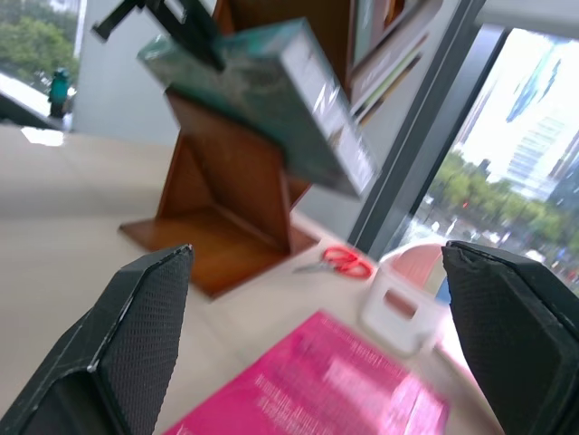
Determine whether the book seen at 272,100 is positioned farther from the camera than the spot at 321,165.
no
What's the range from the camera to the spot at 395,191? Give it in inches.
Looks like 32.7 in.
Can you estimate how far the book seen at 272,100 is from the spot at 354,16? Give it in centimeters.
My estimate is 13.1 cm.
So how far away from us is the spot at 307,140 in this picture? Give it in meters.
About 0.325 m.
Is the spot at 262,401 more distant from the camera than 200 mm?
yes
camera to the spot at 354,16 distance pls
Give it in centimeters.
Its depth is about 34.2 cm.
